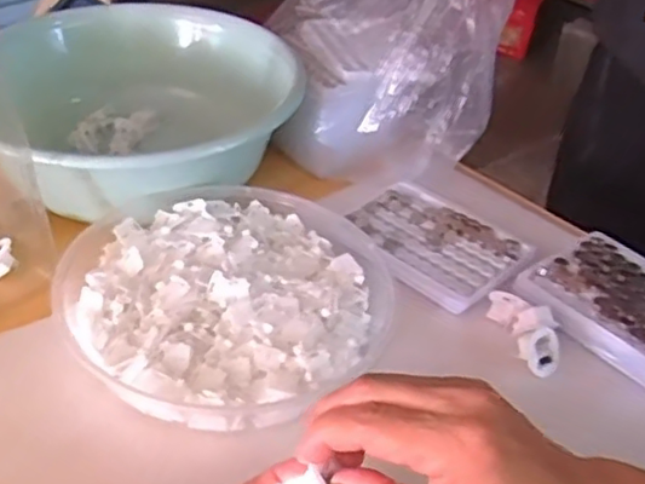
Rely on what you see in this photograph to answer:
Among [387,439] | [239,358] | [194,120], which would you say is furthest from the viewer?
[194,120]

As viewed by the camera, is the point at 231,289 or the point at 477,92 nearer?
the point at 231,289

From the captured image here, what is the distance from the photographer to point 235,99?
0.732m

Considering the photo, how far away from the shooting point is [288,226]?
575mm

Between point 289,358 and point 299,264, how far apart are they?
0.299ft

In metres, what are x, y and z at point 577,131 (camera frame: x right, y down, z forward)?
(0.229, -0.099, 0.730)

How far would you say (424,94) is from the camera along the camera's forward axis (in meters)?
0.604

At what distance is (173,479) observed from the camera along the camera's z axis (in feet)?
1.347

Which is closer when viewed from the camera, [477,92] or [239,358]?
[239,358]

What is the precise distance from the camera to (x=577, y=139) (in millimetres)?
731

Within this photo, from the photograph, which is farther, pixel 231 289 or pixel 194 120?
pixel 194 120

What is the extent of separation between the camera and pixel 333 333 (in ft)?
1.629

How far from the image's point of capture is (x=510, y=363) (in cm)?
51.9

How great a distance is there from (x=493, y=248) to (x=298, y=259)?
154mm

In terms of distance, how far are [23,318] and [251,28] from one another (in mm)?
359

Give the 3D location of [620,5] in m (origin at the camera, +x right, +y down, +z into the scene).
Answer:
(0.246, -0.197, 0.687)

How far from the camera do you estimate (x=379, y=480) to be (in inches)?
12.31

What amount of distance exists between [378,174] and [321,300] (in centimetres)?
18.3

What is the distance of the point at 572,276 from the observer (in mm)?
567

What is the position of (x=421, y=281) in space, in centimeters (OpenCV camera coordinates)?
(7.1, 3.0, 56.3)

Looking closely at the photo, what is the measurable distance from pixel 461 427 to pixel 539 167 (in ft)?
6.304

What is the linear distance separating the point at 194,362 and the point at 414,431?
0.659 ft

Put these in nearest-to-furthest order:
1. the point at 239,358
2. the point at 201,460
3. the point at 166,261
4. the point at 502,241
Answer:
the point at 201,460 → the point at 239,358 → the point at 166,261 → the point at 502,241
